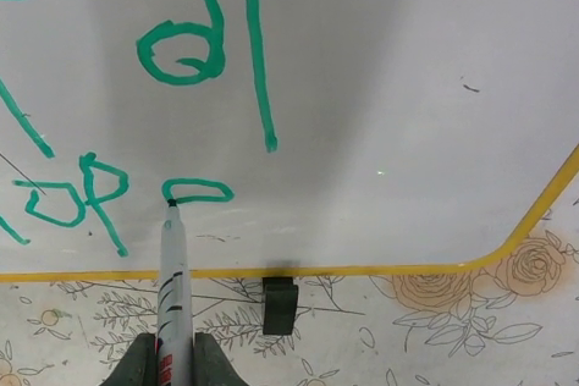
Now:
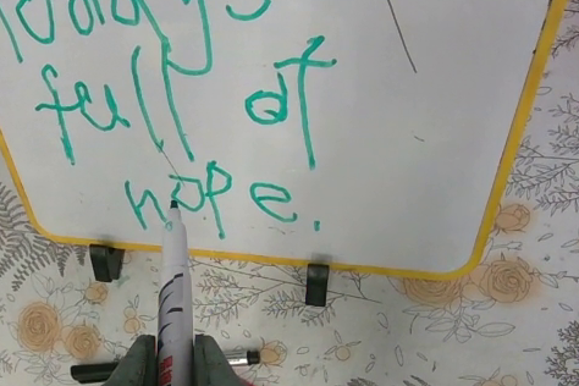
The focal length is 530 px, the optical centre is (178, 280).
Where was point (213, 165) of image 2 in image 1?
[90, 160]
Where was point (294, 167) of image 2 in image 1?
[240, 151]
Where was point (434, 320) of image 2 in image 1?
[435, 330]
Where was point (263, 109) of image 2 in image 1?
[175, 57]
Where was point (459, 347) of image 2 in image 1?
[470, 361]
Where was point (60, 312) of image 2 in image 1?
out of view
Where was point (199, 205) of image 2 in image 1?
[78, 218]
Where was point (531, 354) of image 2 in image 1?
[562, 360]
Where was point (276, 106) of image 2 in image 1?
[202, 51]
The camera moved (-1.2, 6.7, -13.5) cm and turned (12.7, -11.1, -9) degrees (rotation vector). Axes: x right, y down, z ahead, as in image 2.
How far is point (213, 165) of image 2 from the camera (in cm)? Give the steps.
In image 1: (90, 160)
Lens distortion: small
Corrected for the turn = (90, 160) rotated by (-12.7, 11.1, 9) degrees = (204, 276)
Disparity in y = 276 - 165 = 111 px
Pixels from centre = 276 - 280 = -4 px
Depth = (focal length · move down - pixels from centre · move ahead) / disparity = (530 · 6.7 - (-4) · (-13.5)) / 111 = (3551 - 54) / 111 = 3497 / 111 = 31.5 cm
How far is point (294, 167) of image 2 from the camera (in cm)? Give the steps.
In image 1: (240, 151)
Lens distortion: small
Corrected for the turn = (240, 151) rotated by (-12.7, 11.1, 9) degrees = (356, 287)
Disparity in y = 287 - 167 = 120 px
Pixels from centre = 287 - 280 = 7 px
Depth = (focal length · move down - pixels from centre · move ahead) / disparity = (530 · 6.7 - 7 · (-13.5)) / 120 = (3551 - (-94.5)) / 120 = 3645.5 / 120 = 30.4 cm
